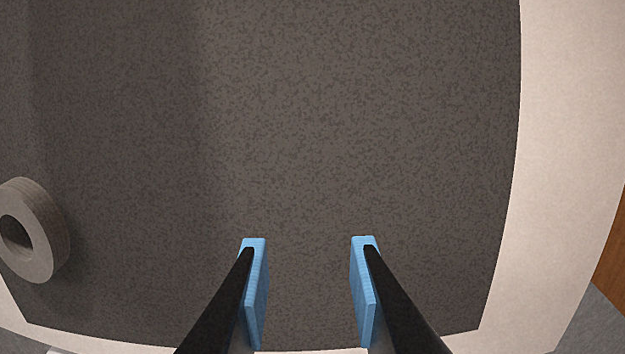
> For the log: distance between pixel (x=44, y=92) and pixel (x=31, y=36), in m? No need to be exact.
I get 0.03 meters.
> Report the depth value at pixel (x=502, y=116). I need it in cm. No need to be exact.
Estimated at 14 centimeters.
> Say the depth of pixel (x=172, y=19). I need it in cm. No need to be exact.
About 12 centimeters.
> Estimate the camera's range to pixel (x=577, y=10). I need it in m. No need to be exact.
Roughly 0.12 meters.
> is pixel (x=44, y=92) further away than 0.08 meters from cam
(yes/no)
Yes.
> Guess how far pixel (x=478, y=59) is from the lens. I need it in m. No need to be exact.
The depth is 0.13 meters.
